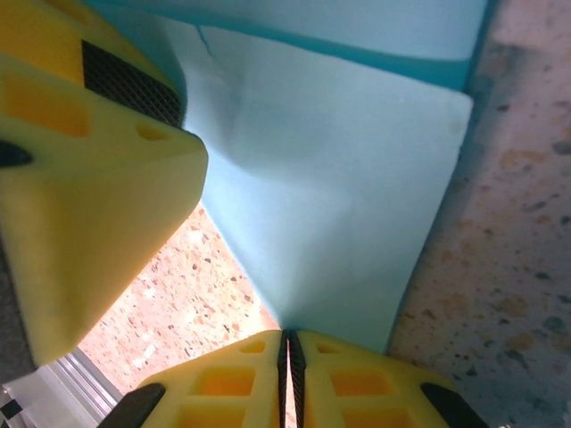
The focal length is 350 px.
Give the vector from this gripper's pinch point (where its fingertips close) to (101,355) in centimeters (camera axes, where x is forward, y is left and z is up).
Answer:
(11.7, 11.4, -4.9)

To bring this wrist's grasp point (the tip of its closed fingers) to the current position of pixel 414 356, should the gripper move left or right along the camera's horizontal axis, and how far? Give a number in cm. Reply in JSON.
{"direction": "right", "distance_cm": 2.5}

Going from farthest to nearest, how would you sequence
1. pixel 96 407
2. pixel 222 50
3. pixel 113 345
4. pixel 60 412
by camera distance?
1. pixel 60 412
2. pixel 96 407
3. pixel 113 345
4. pixel 222 50

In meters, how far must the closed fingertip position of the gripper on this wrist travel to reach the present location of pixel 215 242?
0.035

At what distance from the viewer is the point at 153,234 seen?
59 mm

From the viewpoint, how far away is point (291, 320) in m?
0.090

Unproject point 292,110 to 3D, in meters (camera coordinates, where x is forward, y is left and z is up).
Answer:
(0.065, -0.001, 0.020)

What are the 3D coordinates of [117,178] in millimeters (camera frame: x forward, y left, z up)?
(43, 21, 5)

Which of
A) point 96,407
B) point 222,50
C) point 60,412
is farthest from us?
point 60,412

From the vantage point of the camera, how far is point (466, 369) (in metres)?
0.066

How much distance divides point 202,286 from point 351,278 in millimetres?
54

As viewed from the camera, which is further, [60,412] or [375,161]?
[60,412]

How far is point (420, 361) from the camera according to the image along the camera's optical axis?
7.2 centimetres

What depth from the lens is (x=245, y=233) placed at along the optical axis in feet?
0.284

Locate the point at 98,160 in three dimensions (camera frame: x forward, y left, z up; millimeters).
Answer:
(41, 22, 7)

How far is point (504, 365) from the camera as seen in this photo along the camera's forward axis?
61 mm

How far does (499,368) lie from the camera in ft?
0.203

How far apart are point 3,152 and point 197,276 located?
3.17 inches

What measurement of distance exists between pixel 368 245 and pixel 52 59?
0.233 ft

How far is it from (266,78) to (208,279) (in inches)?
2.49

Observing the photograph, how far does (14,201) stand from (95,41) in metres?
0.051

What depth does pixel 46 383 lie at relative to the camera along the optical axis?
36.3 cm

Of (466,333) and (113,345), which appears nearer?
(466,333)

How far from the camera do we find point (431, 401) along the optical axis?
2.24 inches

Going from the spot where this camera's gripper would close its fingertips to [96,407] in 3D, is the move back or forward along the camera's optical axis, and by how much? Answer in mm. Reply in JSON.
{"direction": "forward", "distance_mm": 179}

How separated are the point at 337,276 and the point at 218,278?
1.64 inches

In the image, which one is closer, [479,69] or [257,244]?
[479,69]
